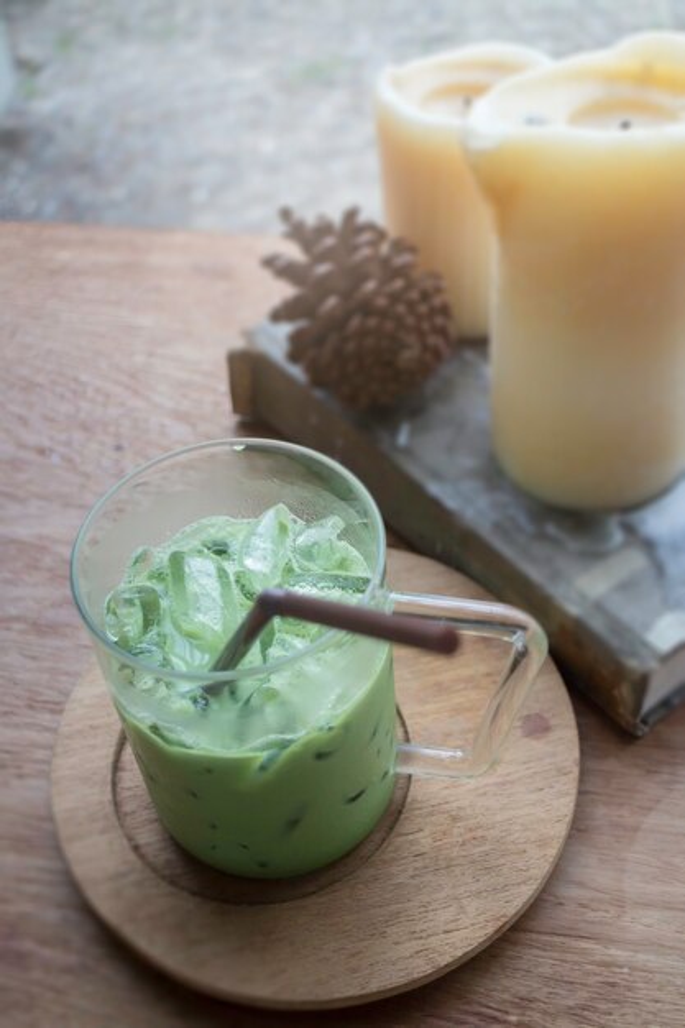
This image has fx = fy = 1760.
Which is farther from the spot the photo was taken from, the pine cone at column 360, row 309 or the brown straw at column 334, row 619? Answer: the pine cone
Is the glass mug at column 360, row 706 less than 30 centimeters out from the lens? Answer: no
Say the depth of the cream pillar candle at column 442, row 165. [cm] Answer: ~64.5 centimeters
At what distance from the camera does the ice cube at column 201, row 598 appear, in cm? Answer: ~51.6 centimeters
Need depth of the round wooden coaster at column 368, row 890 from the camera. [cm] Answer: ~52.6 centimeters
